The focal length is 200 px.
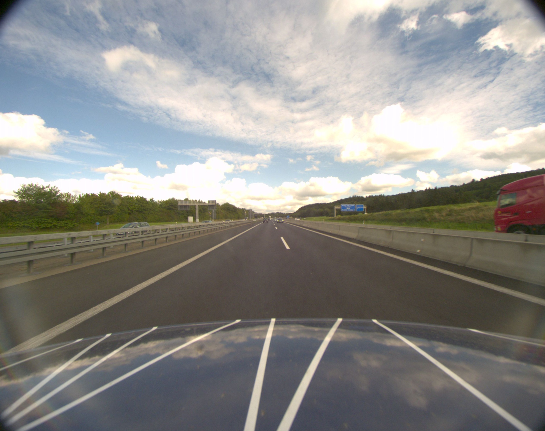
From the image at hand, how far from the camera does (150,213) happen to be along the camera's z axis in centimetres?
7615

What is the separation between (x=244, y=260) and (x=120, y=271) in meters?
4.16

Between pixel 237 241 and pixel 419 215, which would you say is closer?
pixel 237 241

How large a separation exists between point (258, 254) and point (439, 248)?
6709 mm

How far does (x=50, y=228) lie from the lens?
48.8 metres

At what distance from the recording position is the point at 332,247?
33.4 ft

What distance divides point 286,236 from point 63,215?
2585 inches

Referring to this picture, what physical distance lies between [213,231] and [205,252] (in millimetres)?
18089

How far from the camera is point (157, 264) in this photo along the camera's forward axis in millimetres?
7585

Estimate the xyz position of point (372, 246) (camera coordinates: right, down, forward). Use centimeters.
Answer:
(518, 159, 1015)

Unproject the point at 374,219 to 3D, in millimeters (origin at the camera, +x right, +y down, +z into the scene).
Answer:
(24879, 1034, 47654)

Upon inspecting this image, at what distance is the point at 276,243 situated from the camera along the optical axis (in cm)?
1259

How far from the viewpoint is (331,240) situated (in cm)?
1321

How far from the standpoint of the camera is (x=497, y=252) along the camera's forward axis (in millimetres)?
4761

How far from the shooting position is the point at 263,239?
1485 cm

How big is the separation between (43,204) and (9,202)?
17.9 ft

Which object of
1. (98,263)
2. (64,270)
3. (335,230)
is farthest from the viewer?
(335,230)

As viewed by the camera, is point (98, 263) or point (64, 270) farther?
point (98, 263)

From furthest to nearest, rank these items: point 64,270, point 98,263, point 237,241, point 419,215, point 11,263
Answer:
point 419,215 → point 237,241 → point 98,263 → point 64,270 → point 11,263

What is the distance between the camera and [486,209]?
24.8 metres

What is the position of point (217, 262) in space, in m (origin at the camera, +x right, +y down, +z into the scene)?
(-2.12, 1.82, 7.54)

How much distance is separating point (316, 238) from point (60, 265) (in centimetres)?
1394

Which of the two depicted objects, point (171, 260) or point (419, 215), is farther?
point (419, 215)
